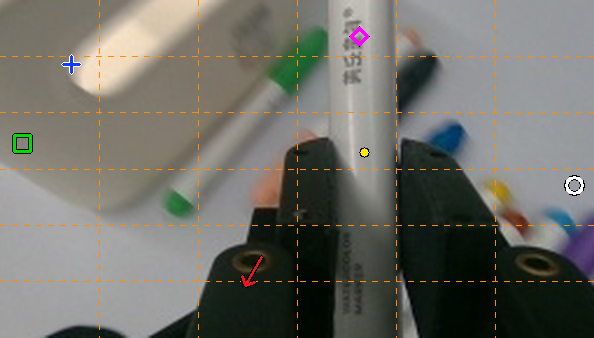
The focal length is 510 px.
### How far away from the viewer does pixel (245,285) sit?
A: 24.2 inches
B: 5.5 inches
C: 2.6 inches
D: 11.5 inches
C

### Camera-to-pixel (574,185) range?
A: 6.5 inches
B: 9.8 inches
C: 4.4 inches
B

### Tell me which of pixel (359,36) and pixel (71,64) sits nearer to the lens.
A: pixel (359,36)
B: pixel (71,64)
A

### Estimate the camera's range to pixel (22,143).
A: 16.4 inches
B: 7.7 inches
B

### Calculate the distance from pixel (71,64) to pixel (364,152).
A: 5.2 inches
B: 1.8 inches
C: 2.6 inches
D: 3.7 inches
A

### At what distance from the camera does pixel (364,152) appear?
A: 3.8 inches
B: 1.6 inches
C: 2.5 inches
A

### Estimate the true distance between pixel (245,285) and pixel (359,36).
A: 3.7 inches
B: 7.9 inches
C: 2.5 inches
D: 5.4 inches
C

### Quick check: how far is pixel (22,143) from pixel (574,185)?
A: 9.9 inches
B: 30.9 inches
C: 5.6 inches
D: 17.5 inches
A

